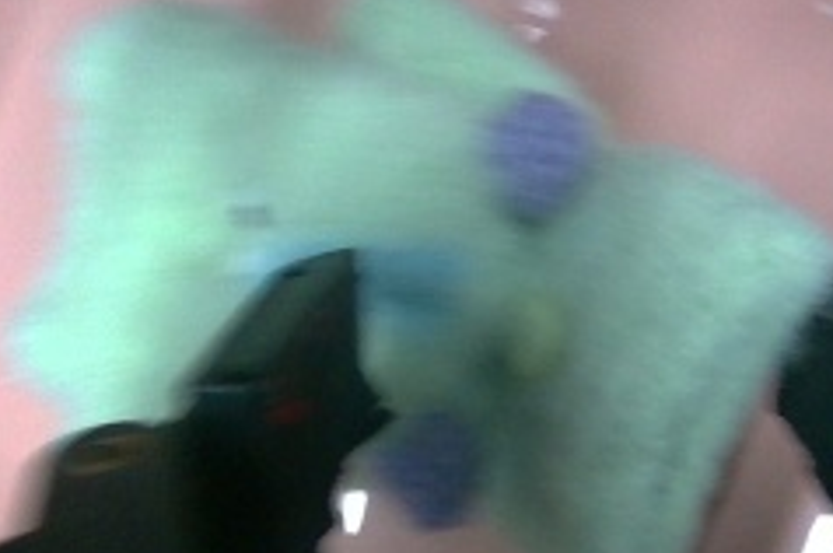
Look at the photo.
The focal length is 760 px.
**Before I pick it up, is the purple knitted knob near (544, 152) wider than 40mm?**
no

**What's the depth to the purple knitted knob near (544, 152)? Answer in a sentence.**
The purple knitted knob near (544, 152) sits about 101mm away.

